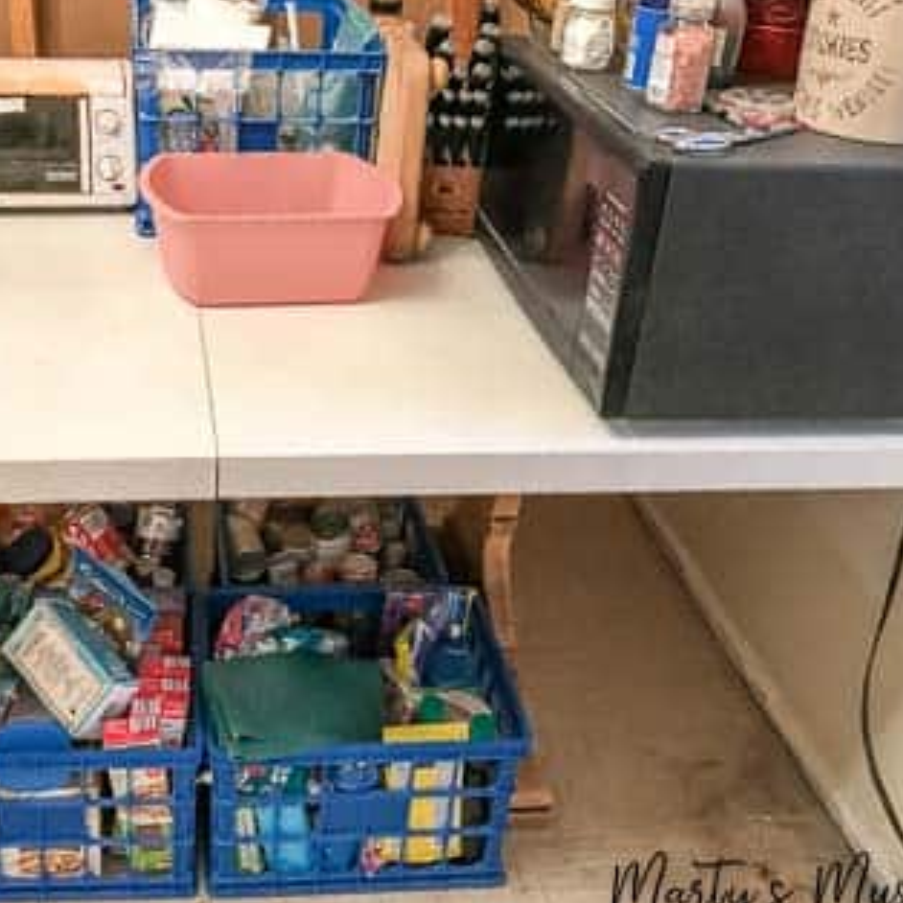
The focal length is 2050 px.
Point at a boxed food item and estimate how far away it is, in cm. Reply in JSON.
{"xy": [70, 668], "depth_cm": 252.1}
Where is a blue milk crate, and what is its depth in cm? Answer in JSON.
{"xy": [24, 800], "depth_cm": 250.7}
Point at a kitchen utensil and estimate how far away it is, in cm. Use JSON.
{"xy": [404, 130], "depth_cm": 249.2}
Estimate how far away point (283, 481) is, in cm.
216.8
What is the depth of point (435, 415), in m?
2.234
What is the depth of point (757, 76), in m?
2.392
